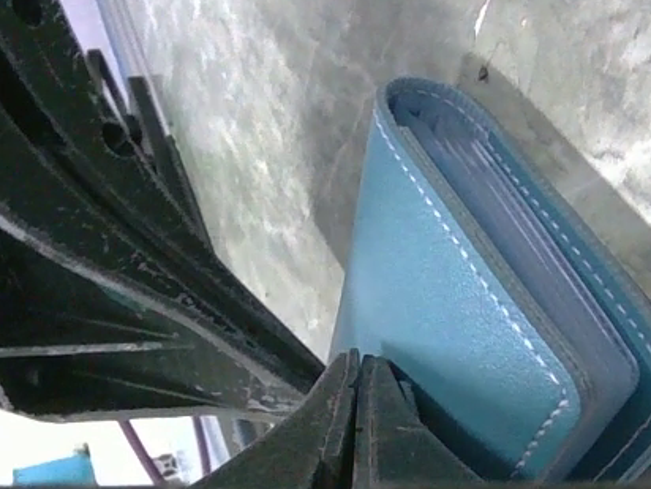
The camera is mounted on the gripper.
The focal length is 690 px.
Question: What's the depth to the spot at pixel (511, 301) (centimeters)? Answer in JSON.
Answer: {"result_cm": 9.6}

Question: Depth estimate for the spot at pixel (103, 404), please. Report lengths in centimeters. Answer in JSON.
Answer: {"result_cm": 17.8}

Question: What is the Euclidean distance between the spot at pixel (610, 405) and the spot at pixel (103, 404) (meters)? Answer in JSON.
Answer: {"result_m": 0.131}

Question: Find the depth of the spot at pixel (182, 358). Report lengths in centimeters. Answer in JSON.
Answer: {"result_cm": 17.1}

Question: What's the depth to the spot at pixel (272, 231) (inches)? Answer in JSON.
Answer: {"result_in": 10.9}

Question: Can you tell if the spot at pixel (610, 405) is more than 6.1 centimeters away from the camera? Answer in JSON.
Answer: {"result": true}

